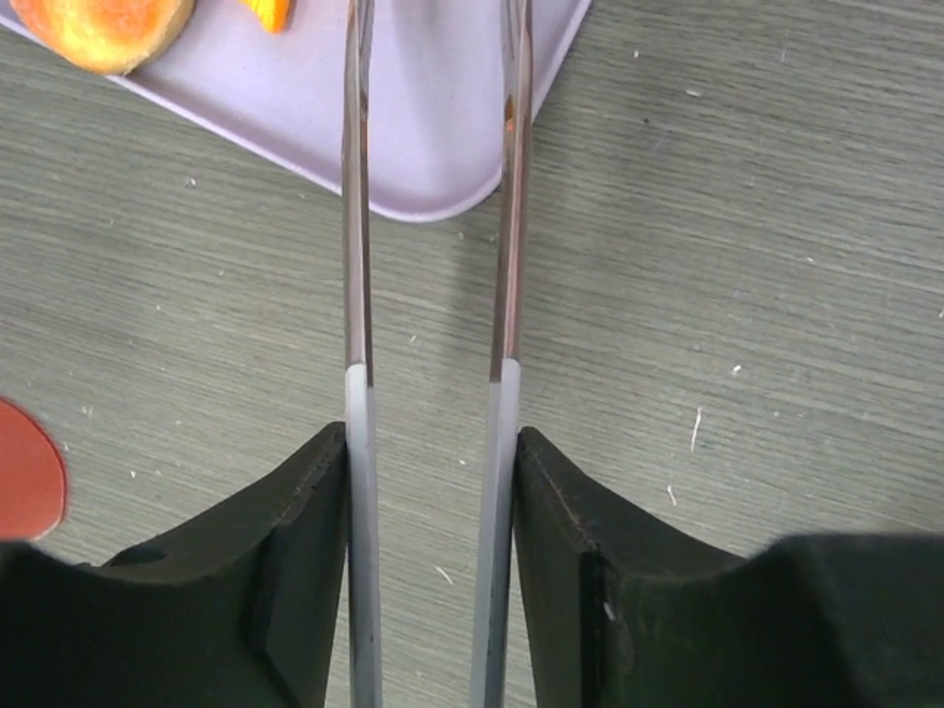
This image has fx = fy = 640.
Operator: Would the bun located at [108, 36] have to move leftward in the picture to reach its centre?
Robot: No
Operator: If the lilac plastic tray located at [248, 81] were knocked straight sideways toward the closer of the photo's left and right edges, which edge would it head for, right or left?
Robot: Left
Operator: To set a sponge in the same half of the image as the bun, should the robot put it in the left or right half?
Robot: Left
